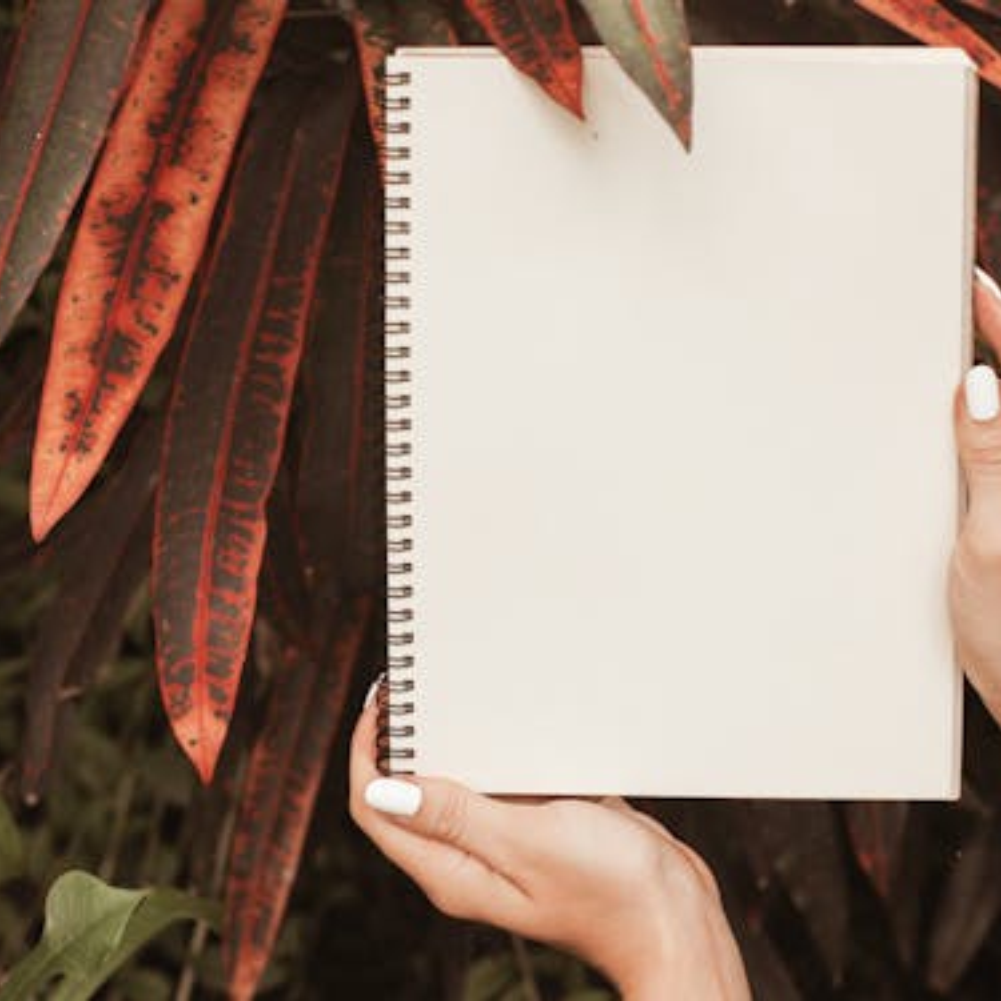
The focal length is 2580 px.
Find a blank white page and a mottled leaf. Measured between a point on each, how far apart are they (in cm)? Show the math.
Blank white page: pixel (687, 423), depth ~ 91.7 cm
Mottled leaf: pixel (238, 401), depth ~ 95.5 cm
Offset in the image plane ~ 16.6 cm
Depth offset = 95.5 - 91.7 = 3.8 cm
Total distance = sqrt(offset in the image plane**2 + depth offset**2) = sqrt(16.6**2 + 3.8**2) = 17.0 cm
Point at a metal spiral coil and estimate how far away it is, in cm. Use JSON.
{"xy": [399, 431], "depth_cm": 91.7}
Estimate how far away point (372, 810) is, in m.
0.930
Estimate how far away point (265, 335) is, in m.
0.962
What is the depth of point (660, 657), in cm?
93.1
